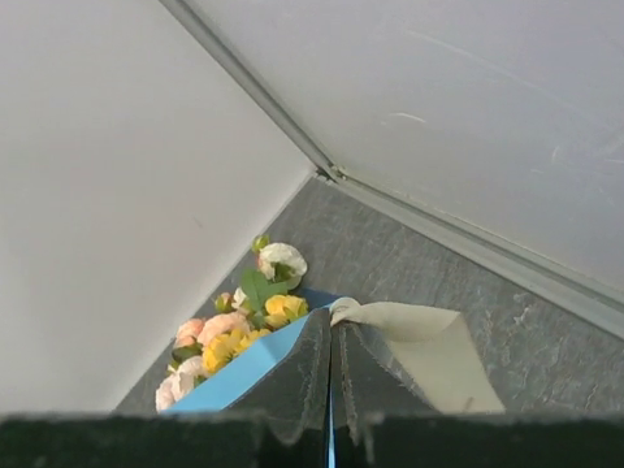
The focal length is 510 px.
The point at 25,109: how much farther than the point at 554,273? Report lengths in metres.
0.179
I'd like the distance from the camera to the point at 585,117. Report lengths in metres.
0.301
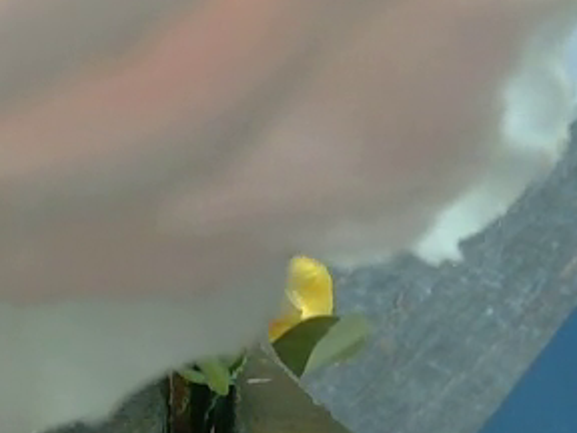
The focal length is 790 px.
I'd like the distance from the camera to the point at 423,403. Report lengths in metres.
0.674
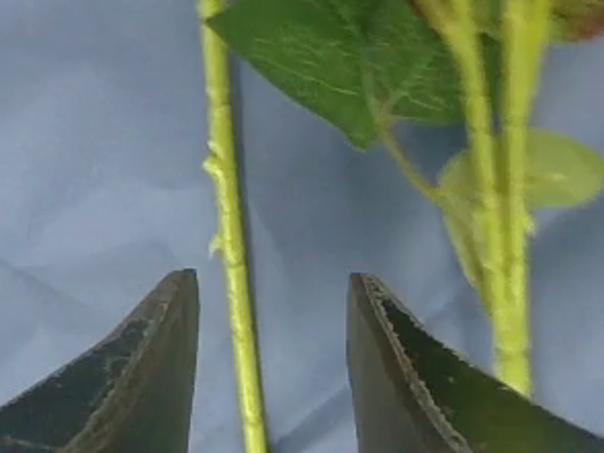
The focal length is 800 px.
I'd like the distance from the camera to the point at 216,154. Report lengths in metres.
0.184
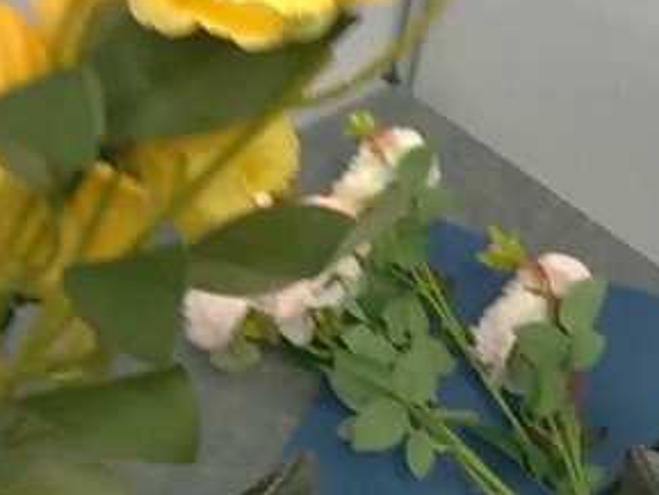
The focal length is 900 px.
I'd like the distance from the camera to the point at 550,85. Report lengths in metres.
0.873
